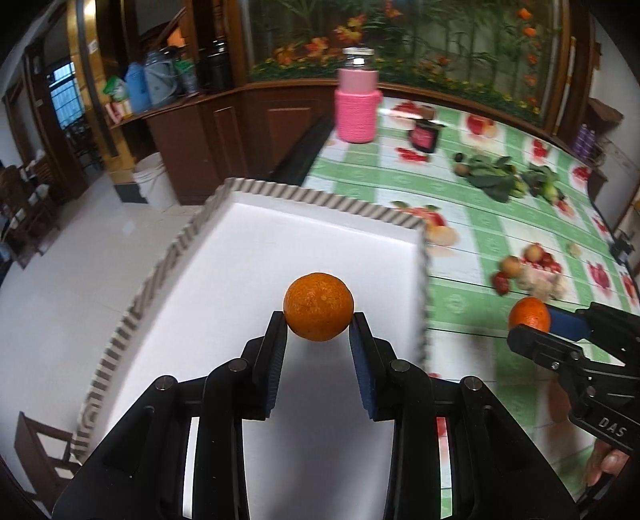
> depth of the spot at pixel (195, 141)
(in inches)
I'd estimate 45.4 in.
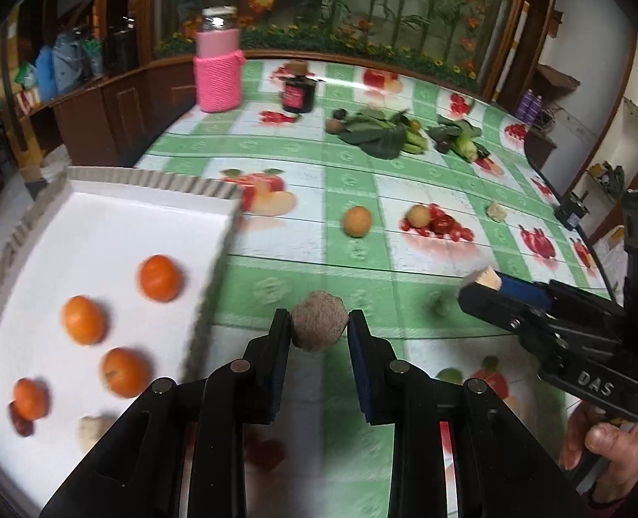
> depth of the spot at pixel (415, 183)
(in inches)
I'd estimate 11.9 in.
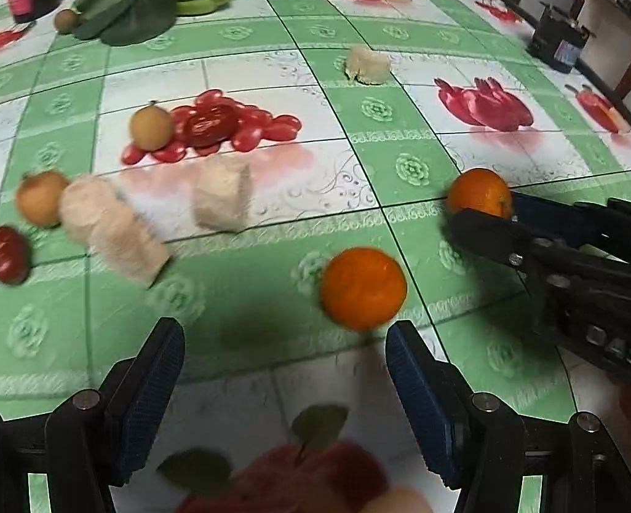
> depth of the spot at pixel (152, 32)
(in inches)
I'd estimate 9.1 in.
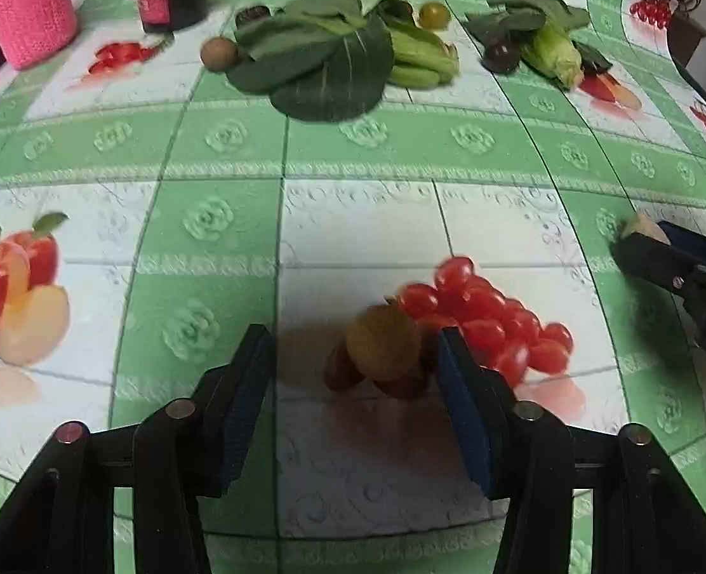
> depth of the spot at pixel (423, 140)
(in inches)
I'd estimate 7.3 in.
